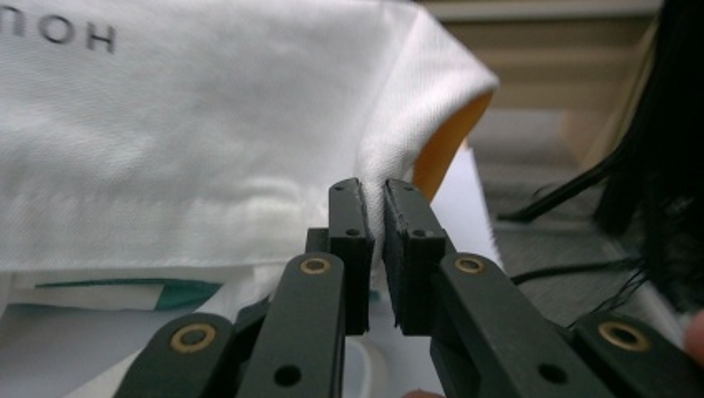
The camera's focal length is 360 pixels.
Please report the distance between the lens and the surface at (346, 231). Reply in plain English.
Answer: Seen from the camera, the surface at (346, 231) lies at a depth of 8.2 centimetres.
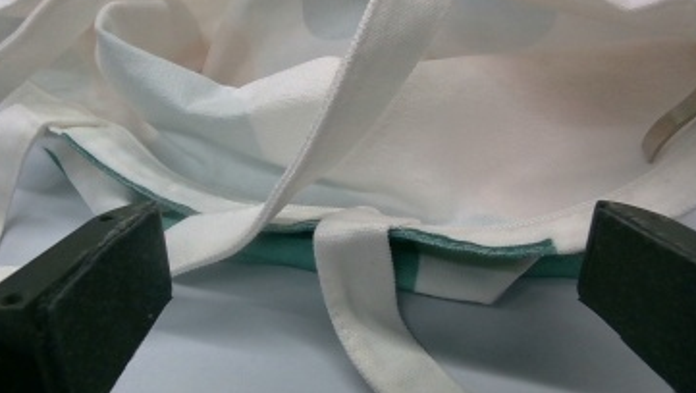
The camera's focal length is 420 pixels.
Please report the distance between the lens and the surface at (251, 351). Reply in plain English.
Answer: Seen from the camera, the surface at (251, 351) lies at a depth of 14.7 centimetres.
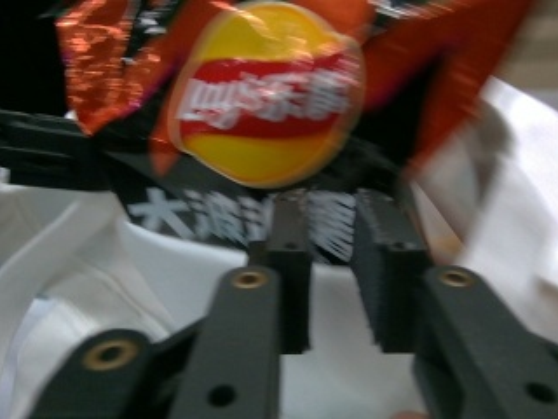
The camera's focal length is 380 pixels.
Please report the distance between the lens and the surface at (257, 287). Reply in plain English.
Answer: Seen from the camera, the surface at (257, 287) lies at a depth of 6.7 centimetres.
